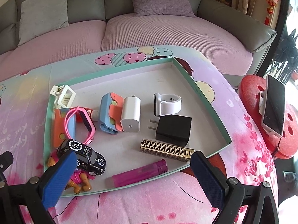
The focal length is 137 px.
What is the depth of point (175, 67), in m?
0.294
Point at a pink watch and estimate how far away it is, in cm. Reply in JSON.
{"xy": [79, 124], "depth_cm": 23.7}
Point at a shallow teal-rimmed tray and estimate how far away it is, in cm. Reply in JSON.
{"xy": [195, 90], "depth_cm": 24.9}
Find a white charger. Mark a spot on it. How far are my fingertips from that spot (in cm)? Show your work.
Where the fingertips would meet: at (133, 149), depth ≈ 12.9 cm
White charger: at (130, 114), depth ≈ 19.5 cm
Forward = object depth - fingertip depth = 19.5 - 12.9 = 6.6 cm
Right of the fingertips ≈ -0.4 cm
Down from the fingertips ≈ -3.3 cm
Straight-line distance = sqrt(forward^2 + right^2 + down^2) = sqrt(6.6^2 + (-0.4)^2 + (-3.3)^2) = 7.4 cm
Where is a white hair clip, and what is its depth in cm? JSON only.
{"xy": [63, 94], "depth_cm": 24.2}
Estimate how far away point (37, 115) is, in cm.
26.2
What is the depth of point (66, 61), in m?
0.381
